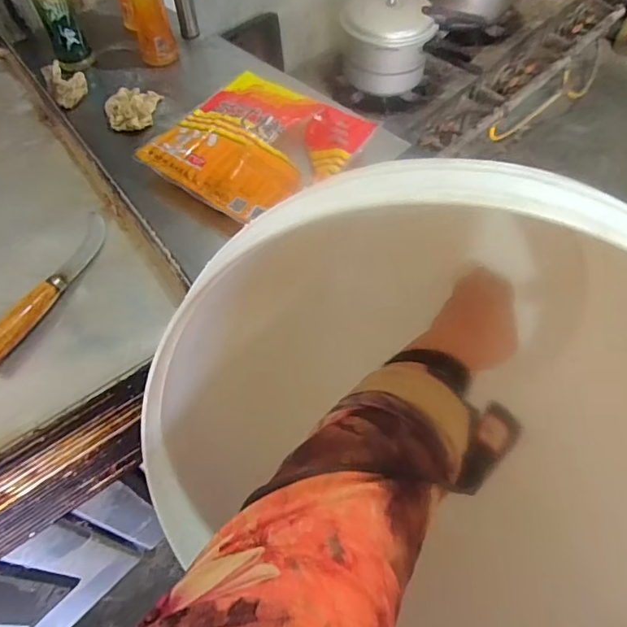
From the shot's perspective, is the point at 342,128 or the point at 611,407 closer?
the point at 611,407

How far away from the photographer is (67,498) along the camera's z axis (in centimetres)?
48.0

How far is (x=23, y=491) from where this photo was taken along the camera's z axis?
41.7 centimetres

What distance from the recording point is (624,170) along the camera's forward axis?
6.719 ft

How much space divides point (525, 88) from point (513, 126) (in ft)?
1.048

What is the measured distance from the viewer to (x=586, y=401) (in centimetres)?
53.3

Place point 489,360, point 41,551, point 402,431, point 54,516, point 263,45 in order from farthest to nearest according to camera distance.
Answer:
point 263,45, point 41,551, point 54,516, point 489,360, point 402,431

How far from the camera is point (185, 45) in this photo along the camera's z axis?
3.290ft

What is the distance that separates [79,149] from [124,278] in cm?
20.4

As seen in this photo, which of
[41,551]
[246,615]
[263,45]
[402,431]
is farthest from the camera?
[263,45]

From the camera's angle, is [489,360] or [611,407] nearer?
[489,360]

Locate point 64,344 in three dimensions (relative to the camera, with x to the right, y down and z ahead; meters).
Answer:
(-0.227, 0.028, 0.449)

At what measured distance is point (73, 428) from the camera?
396 millimetres

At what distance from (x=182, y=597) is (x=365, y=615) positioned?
7.7 cm

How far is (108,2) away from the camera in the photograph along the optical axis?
3.580ft

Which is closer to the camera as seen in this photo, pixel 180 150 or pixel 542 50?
pixel 180 150

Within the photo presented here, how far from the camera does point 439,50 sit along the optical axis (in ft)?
4.816

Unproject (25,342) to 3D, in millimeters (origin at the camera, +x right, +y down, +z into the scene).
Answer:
(-260, 26, 445)

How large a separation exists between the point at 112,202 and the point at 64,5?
1.929ft

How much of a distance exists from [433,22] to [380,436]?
4.865ft

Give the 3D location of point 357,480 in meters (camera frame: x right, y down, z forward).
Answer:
(0.022, 0.084, 0.258)

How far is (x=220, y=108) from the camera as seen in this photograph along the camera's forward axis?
0.810 meters

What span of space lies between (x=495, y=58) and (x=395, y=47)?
491mm
